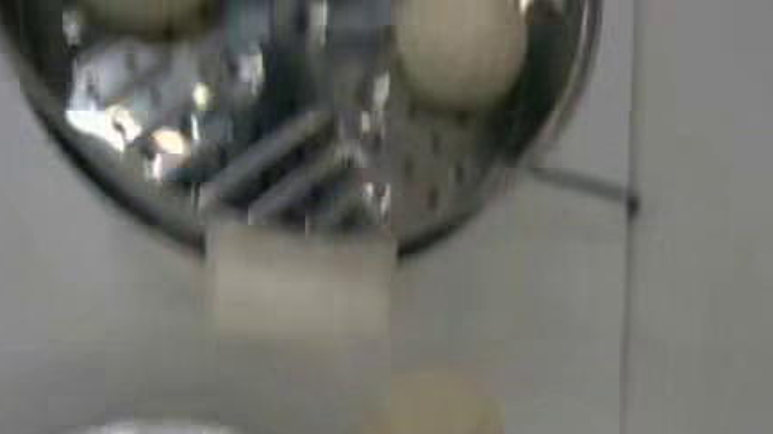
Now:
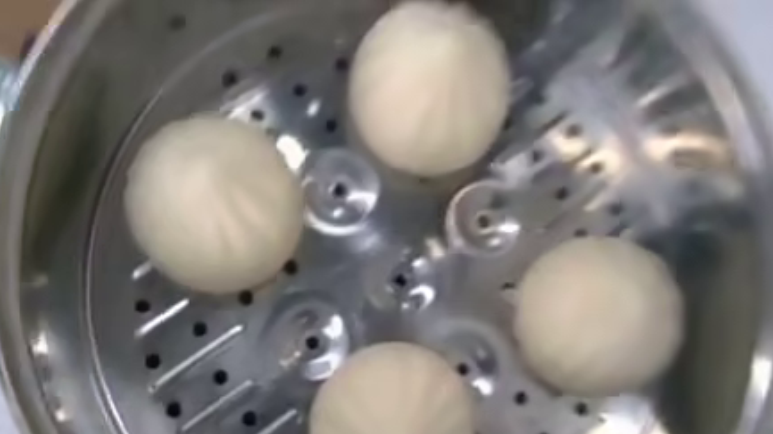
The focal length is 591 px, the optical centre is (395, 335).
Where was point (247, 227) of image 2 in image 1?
out of view
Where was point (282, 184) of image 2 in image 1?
out of view
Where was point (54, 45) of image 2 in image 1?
out of view
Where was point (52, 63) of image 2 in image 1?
out of view
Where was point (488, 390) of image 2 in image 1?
[383, 97]
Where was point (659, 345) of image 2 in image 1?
[508, 30]
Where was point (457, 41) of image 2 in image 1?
out of view
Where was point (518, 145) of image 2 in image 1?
out of view
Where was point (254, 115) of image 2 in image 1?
out of view
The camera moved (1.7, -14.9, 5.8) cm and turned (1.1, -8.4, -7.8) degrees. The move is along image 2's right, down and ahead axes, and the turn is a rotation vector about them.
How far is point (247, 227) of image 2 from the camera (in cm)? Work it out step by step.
Same point in image 1: out of view, so can't triangulate
Depth ~ 23.3 cm
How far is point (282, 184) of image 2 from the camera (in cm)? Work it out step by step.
Same point in image 1: out of view, so can't triangulate
Depth ~ 24.4 cm
